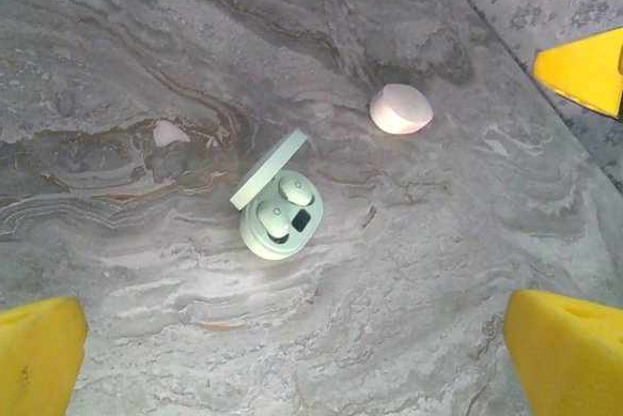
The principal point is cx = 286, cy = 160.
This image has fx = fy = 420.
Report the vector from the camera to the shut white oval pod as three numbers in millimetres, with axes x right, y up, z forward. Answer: (96, 42, 347)
